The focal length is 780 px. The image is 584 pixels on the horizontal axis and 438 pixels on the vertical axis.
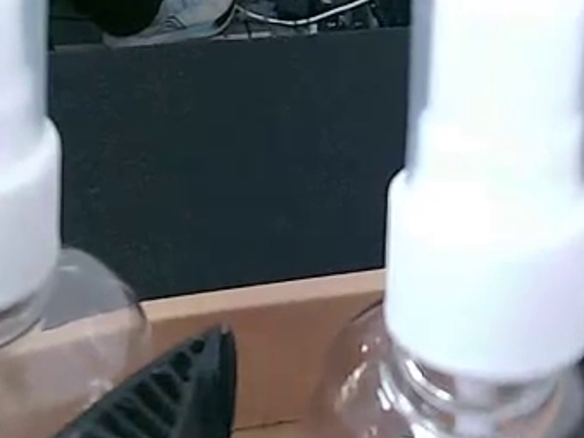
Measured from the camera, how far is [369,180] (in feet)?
0.848

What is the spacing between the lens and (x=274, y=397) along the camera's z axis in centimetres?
18.5

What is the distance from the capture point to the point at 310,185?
258 mm

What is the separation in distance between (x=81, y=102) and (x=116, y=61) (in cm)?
2.6

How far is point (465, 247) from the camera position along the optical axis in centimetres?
9.2

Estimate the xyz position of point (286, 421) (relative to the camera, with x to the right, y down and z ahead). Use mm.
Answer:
(-1, 49, 187)

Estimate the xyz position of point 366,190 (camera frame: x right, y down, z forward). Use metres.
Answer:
(0.024, -0.009, 0.255)

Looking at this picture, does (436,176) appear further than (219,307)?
No

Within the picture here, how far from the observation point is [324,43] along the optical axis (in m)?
0.308

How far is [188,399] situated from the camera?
10.6 centimetres

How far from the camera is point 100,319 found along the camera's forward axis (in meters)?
0.117

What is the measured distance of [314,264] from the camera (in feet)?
0.778

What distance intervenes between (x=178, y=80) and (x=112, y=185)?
0.186 ft

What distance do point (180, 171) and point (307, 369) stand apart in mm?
104

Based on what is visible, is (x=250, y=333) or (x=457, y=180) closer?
(x=457, y=180)

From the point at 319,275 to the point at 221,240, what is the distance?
3.3 centimetres

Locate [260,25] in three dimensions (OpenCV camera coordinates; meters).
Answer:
(-0.060, -0.378, 1.534)

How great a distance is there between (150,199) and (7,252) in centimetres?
16.1

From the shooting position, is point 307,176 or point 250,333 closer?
point 250,333

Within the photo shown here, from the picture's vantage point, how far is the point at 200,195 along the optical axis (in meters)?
0.257

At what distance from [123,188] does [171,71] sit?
0.062 metres

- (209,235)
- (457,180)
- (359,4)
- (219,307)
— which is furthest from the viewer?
(359,4)

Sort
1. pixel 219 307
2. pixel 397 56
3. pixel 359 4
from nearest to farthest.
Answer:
1. pixel 219 307
2. pixel 397 56
3. pixel 359 4
